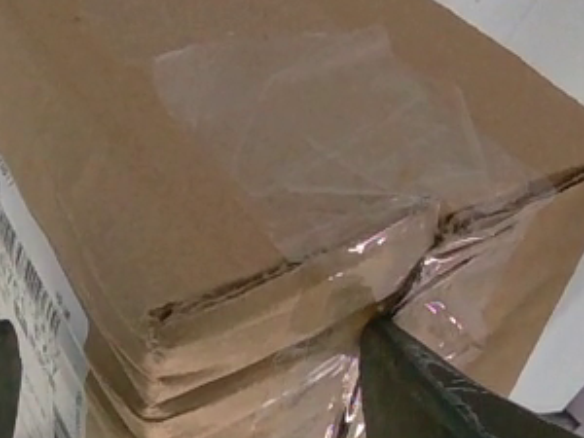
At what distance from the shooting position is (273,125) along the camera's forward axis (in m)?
0.145

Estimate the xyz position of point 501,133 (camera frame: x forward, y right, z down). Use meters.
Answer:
(0.156, 0.037, -0.015)

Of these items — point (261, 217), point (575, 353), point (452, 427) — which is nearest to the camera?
point (452, 427)

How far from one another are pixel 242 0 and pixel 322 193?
61mm

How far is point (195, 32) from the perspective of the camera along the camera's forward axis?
0.537ft

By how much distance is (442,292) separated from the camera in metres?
0.149

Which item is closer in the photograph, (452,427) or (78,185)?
(452,427)

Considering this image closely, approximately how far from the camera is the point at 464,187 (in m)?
0.141

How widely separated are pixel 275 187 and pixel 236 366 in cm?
2.9

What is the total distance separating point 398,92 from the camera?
0.161 metres

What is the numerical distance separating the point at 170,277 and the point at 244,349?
0.017m

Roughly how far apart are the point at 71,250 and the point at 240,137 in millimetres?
34

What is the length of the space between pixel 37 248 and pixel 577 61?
0.301m

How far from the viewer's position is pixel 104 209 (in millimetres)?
126

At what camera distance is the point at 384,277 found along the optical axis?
0.446 feet

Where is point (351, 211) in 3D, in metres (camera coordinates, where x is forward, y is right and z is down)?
(0.132, 0.009, -0.001)

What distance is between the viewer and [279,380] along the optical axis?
135mm

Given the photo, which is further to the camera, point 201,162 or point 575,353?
point 575,353

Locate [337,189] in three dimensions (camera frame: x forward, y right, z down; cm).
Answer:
(13.5, 0.7, -0.5)

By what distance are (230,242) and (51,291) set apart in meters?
0.037

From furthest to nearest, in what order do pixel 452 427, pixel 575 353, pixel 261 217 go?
pixel 575 353 → pixel 261 217 → pixel 452 427

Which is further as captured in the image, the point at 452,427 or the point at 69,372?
the point at 69,372

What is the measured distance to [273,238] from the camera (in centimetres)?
12.4
